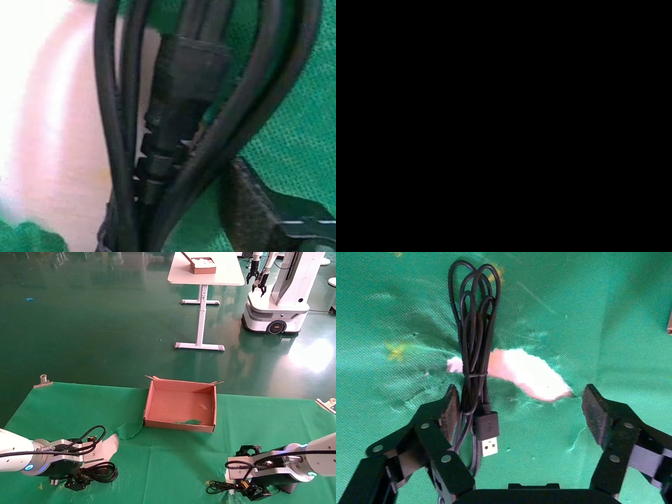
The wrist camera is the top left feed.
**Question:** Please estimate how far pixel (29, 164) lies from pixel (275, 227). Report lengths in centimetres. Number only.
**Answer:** 9.0

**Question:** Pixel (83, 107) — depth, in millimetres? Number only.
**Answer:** 171

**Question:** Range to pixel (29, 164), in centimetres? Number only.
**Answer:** 17.7

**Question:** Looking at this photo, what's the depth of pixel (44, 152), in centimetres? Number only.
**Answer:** 17.5

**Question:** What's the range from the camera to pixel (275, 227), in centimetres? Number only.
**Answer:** 13.0

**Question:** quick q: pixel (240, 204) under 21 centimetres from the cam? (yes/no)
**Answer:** Yes

